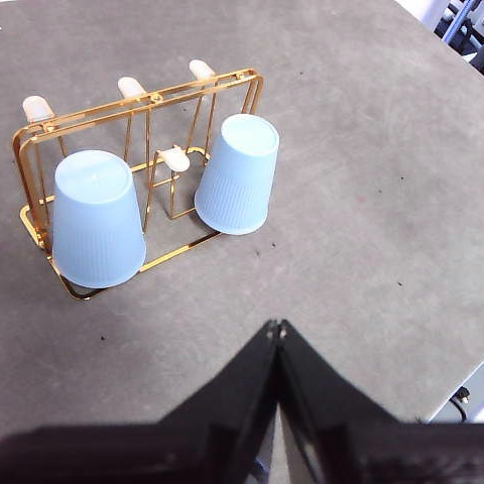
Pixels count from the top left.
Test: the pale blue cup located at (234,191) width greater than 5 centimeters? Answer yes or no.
yes

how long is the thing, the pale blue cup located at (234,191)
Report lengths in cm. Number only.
13

